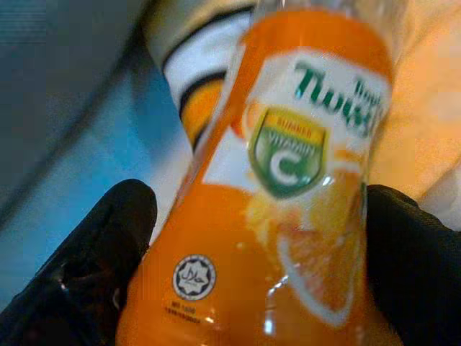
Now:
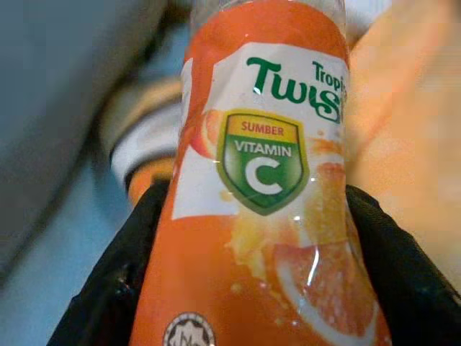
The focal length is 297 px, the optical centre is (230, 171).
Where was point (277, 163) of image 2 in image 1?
moved
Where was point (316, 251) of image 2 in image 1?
moved
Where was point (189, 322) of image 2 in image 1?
moved
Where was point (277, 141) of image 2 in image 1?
moved
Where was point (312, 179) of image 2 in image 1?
moved
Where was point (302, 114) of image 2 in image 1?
moved
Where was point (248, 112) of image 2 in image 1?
moved
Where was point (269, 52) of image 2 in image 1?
moved
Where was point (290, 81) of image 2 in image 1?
moved
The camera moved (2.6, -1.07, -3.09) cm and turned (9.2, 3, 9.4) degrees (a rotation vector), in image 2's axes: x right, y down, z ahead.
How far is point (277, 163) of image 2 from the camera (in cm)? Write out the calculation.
Same point in image 1: it moved, so can't triangulate
Depth by eye ≈ 6.5 cm
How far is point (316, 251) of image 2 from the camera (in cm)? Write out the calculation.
Same point in image 1: it moved, so can't triangulate
Depth by eye ≈ 6.1 cm
